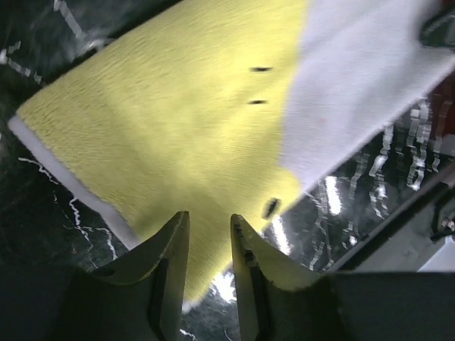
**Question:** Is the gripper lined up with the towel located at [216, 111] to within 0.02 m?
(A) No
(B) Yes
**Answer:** A

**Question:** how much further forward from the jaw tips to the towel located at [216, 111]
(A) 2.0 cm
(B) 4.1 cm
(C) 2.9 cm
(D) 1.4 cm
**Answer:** B

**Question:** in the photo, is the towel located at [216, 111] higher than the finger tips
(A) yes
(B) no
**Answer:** A

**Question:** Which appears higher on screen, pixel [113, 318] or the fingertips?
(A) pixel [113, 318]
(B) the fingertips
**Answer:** B

